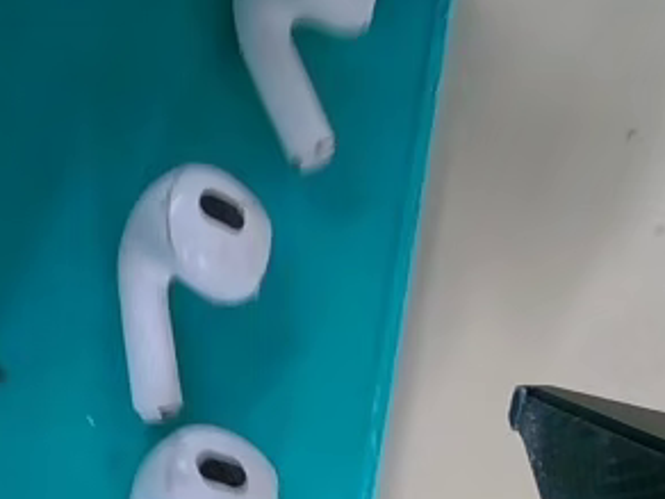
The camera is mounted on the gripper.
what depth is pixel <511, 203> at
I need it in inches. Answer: Approximately 6 inches.
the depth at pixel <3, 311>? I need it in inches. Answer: Its depth is about 5 inches.
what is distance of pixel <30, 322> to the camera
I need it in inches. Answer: It's 5 inches away.
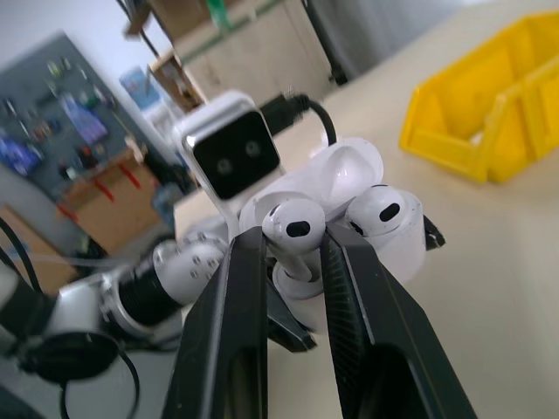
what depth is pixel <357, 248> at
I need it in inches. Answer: Approximately 3 inches.
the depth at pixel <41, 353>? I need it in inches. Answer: Its depth is about 10 inches.
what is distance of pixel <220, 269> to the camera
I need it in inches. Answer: It's 3 inches away.
